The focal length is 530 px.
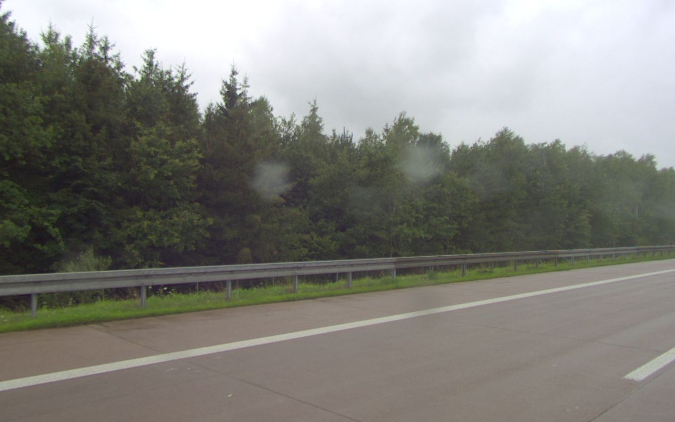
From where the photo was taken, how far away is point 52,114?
23603 mm

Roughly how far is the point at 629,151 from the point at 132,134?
7557cm

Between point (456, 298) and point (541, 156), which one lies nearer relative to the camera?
point (456, 298)

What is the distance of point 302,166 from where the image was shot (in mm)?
41269

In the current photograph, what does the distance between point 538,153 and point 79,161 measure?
183 ft

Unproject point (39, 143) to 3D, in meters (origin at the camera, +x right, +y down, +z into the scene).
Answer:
(-11.81, -2.63, 19.81)

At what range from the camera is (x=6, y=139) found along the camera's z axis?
1885 centimetres

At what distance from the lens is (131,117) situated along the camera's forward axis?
2661cm

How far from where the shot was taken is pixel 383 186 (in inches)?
1614

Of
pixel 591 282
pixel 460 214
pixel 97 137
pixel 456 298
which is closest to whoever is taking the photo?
pixel 456 298

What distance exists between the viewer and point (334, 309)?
10.2 metres

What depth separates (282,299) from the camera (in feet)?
36.9

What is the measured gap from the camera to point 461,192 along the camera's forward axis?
45.9 meters

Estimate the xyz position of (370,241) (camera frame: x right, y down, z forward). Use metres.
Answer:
(2.27, 2.14, 38.91)

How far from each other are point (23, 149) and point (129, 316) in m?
17.5

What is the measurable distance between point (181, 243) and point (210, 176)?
5.36m

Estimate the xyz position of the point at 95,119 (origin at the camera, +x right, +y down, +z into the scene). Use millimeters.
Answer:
(-11472, -4206, 24058)

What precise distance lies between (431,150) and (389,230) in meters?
19.3

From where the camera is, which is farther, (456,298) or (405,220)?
(405,220)

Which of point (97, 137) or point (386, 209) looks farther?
point (386, 209)

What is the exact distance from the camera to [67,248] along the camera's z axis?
73.3 ft

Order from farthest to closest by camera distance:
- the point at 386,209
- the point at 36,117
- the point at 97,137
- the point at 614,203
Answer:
the point at 614,203 → the point at 386,209 → the point at 97,137 → the point at 36,117

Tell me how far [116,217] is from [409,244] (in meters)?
22.9
